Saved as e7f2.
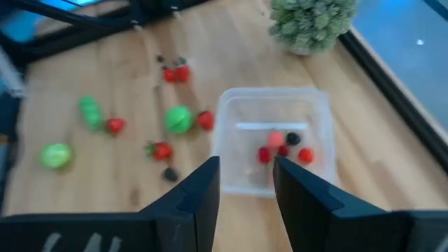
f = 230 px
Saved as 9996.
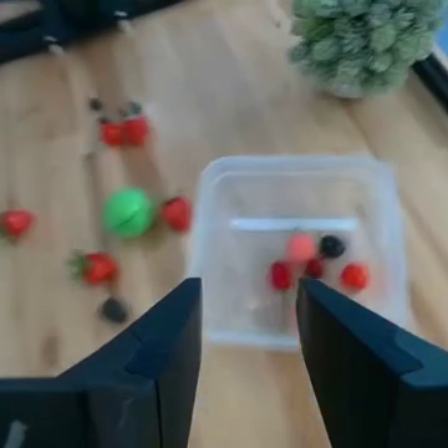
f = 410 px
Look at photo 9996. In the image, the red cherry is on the right.
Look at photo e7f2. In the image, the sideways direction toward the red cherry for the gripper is right.
